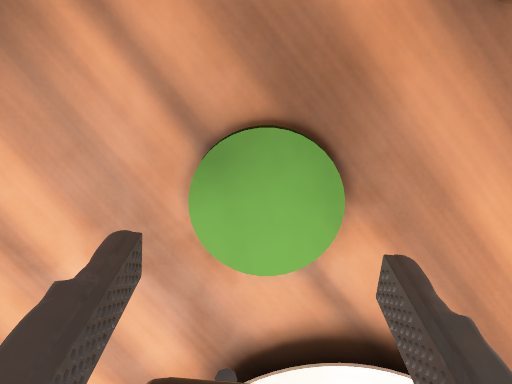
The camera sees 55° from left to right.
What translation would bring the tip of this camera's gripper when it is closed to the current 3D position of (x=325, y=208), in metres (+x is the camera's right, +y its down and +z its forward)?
(0.028, -0.018, 0.039)

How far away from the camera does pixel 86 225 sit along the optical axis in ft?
0.71

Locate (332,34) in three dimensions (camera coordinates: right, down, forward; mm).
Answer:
(30, -62, 191)

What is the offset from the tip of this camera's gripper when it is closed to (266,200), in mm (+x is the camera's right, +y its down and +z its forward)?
(3, -21, 38)

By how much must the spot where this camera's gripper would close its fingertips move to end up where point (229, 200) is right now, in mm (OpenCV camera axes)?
(-13, -21, 39)

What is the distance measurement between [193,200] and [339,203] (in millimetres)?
61

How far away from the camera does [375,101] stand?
19.8cm

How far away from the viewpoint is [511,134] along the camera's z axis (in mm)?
202

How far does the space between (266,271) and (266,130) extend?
0.06 metres

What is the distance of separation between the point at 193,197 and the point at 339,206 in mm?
62

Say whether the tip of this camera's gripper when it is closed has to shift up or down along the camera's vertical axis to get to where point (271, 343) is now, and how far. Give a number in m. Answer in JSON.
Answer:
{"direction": "down", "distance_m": 0.047}

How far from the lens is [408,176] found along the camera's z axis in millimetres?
207

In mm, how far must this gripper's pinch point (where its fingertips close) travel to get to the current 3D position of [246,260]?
47

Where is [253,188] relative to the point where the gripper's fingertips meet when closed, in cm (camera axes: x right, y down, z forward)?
(-0.3, -2.6, 3.7)

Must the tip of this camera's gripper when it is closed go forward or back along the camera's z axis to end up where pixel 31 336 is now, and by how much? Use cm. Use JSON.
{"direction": "back", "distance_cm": 6.4}

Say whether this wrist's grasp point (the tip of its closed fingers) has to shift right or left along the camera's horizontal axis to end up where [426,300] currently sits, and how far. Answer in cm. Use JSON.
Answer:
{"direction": "right", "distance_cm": 4.5}

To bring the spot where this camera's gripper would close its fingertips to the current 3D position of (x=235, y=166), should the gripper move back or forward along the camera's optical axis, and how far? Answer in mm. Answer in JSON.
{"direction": "forward", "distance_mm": 34}

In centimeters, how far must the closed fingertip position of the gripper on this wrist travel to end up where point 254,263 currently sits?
4.7

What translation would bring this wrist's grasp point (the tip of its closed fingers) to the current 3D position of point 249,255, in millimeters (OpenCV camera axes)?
(-5, 3, 46)

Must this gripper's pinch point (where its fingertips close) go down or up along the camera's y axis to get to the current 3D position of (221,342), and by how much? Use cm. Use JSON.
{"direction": "down", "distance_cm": 4.7}
